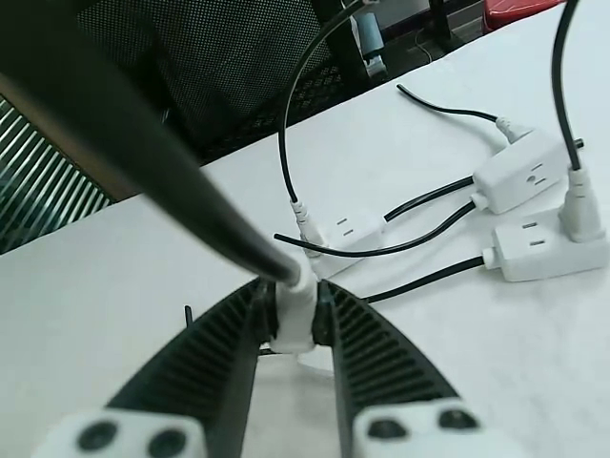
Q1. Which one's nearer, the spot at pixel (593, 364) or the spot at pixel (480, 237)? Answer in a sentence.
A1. For the spot at pixel (593, 364) versus the spot at pixel (480, 237), closer to the camera is the spot at pixel (593, 364).

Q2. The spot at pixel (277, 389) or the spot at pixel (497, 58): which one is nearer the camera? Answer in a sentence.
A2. Between the spot at pixel (277, 389) and the spot at pixel (497, 58), the one closer to the camera is the spot at pixel (277, 389).

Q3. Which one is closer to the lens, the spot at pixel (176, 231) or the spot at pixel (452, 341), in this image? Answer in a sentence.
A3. Checking the spot at pixel (176, 231) against the spot at pixel (452, 341), the one with less depth is the spot at pixel (452, 341).

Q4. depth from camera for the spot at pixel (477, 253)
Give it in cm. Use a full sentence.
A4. The distance between the camera and the spot at pixel (477, 253) comes out to 25.5 cm.

